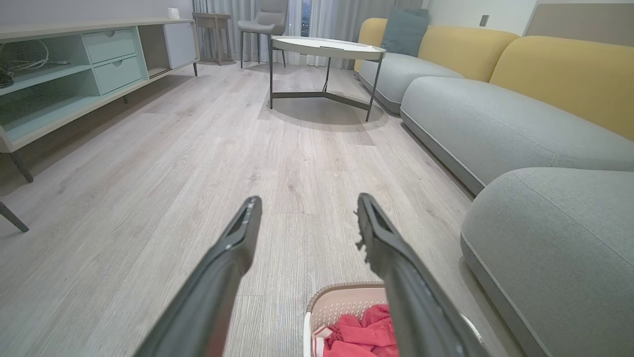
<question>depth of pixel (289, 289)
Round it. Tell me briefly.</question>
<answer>About 62 centimetres.</answer>
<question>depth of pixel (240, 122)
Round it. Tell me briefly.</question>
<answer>About 155 centimetres.</answer>
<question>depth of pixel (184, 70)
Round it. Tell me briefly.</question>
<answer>About 264 centimetres.</answer>
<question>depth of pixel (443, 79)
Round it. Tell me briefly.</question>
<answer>About 151 centimetres.</answer>
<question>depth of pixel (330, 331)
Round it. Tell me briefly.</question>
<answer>About 48 centimetres.</answer>
